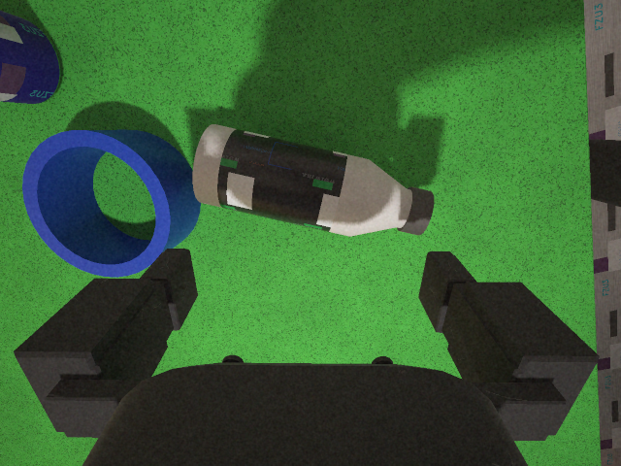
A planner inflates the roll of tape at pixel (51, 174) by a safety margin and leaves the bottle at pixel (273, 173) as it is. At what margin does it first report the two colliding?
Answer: 14 mm
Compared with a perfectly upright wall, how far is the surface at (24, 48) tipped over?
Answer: 0°
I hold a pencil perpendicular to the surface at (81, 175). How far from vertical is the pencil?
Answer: 90°
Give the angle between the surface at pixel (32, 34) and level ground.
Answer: 90°
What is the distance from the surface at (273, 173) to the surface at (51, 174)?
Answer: 146 mm
